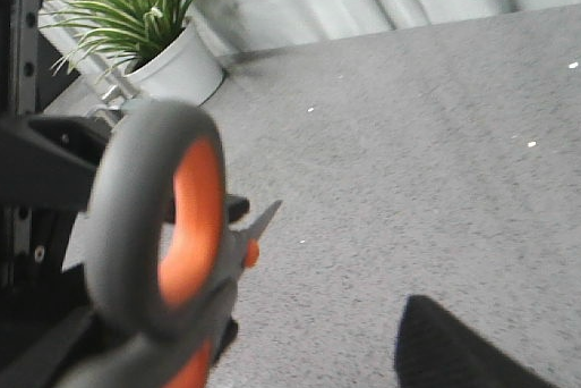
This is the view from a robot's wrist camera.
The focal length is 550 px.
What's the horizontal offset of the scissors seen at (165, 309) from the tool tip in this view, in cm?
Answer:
left 1.6 cm
